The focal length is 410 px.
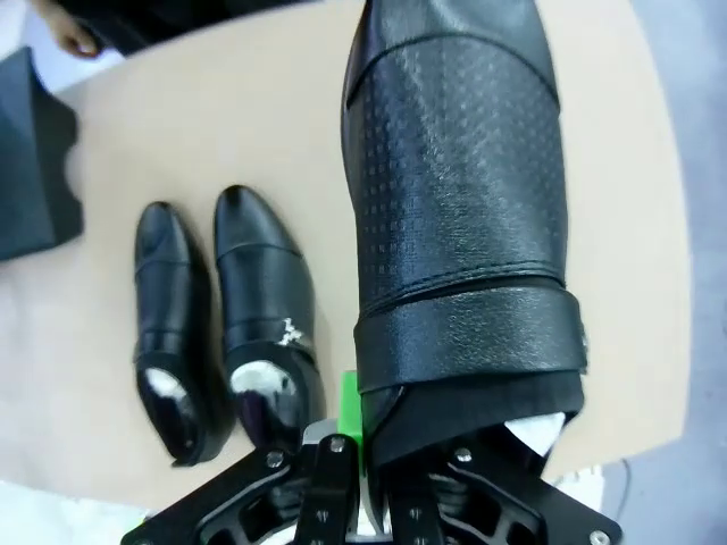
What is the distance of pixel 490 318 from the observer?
0.091 metres

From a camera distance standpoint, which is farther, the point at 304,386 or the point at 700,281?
the point at 700,281

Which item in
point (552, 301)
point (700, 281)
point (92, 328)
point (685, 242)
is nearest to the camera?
point (552, 301)

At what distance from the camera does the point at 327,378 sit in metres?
0.430

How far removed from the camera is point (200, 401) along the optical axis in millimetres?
354

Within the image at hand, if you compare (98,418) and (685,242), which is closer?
(685,242)

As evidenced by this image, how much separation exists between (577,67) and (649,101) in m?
0.104

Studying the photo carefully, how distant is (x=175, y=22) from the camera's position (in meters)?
0.440

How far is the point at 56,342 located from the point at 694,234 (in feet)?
6.062

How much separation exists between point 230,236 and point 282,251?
0.175 feet

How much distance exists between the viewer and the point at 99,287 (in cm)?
43.8

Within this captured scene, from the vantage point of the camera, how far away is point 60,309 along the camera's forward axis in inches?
17.50

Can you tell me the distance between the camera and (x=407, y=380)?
9.5cm

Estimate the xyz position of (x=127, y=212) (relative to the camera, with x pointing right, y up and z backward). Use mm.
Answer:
(-277, 78, -427)

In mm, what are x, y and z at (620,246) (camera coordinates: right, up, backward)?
(288, 36, -399)

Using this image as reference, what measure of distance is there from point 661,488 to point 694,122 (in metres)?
1.514

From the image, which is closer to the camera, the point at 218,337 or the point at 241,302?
the point at 241,302

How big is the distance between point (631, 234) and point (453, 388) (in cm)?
42.1

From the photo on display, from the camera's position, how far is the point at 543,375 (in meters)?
0.089

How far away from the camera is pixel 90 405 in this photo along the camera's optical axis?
455mm

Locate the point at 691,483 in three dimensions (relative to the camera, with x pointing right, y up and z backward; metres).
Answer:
(1.479, -0.923, -1.262)

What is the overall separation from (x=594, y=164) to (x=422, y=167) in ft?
1.281

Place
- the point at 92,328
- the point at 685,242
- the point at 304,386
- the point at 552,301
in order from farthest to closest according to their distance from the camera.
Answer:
1. the point at 92,328
2. the point at 685,242
3. the point at 304,386
4. the point at 552,301
